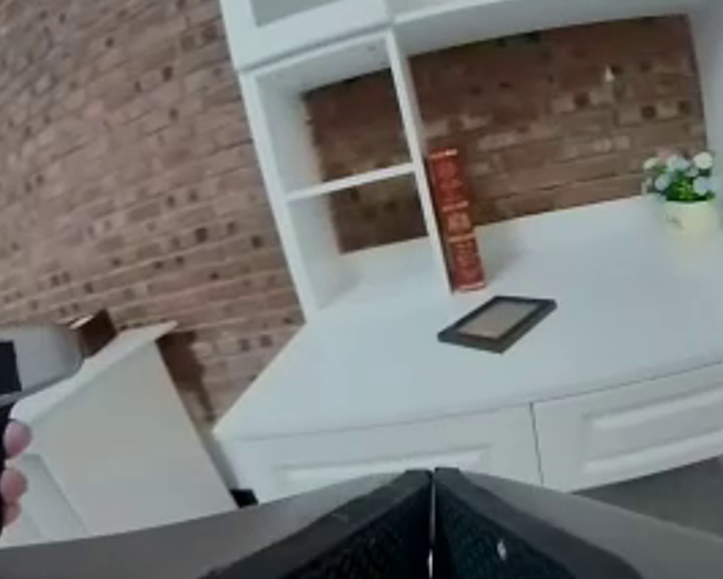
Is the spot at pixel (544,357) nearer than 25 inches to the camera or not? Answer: Yes
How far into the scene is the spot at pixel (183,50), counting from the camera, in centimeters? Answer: About 102.3 centimeters
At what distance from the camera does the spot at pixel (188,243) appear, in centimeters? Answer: About 120.0 centimeters
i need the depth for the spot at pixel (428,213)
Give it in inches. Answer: About 28.0 inches
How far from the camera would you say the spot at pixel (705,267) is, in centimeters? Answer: About 52.2 centimeters
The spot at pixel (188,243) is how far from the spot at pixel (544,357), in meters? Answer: About 1.067 meters
